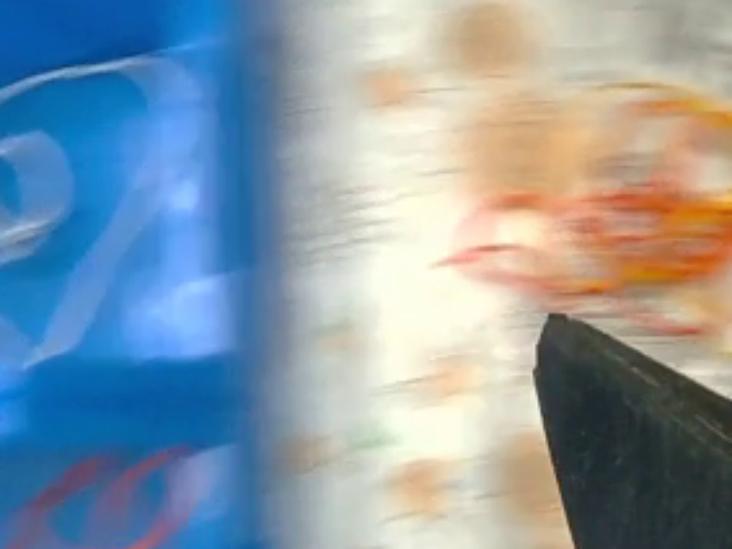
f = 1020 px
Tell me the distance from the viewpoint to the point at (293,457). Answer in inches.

Somewhere near 14.0 in.

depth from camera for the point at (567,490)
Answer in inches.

That's 5.6 in.

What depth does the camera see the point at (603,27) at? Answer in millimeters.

343 mm from the camera.

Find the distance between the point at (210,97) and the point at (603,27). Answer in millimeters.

Best guess: 133 mm.

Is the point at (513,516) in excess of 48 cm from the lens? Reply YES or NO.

NO

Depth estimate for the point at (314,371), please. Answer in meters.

Around 0.358 m.

